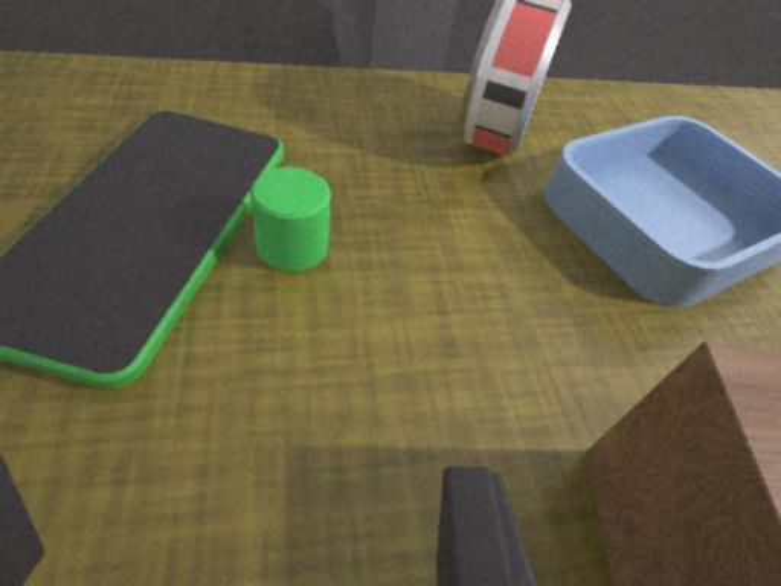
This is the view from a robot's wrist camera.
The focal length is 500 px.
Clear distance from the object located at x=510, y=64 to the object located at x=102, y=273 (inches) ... 3.8
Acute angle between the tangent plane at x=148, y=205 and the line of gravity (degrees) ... 90
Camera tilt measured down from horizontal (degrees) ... 50
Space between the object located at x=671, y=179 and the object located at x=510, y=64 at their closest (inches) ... 0.9
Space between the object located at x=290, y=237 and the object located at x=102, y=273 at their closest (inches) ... 0.4
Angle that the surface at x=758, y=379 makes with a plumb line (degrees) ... 90
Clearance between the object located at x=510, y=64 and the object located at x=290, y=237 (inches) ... 3.7
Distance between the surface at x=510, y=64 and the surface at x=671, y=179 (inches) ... 5.3
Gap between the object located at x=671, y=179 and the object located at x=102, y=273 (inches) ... 5.8
